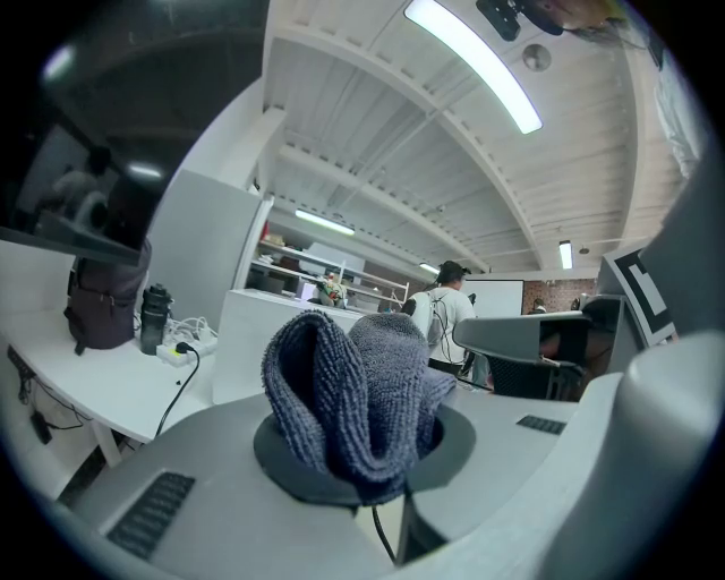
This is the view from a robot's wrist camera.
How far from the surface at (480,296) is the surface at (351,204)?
~2.70 metres
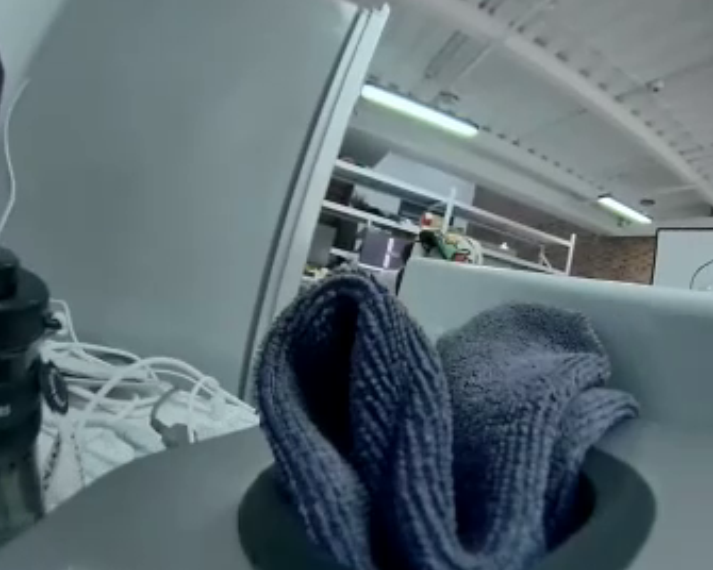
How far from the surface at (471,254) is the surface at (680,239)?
~1.61 metres
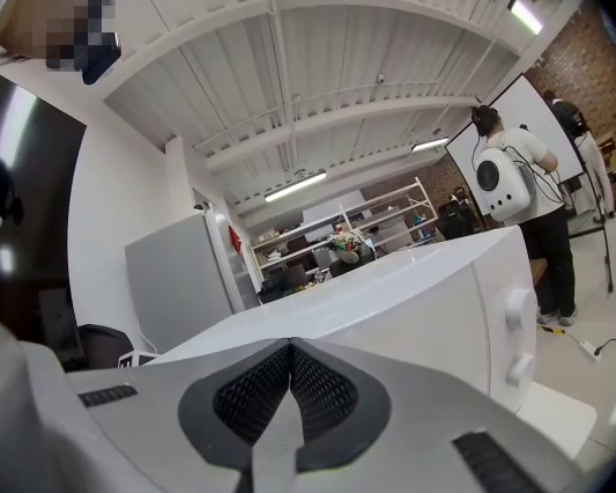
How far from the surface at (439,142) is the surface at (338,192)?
~2.66 metres
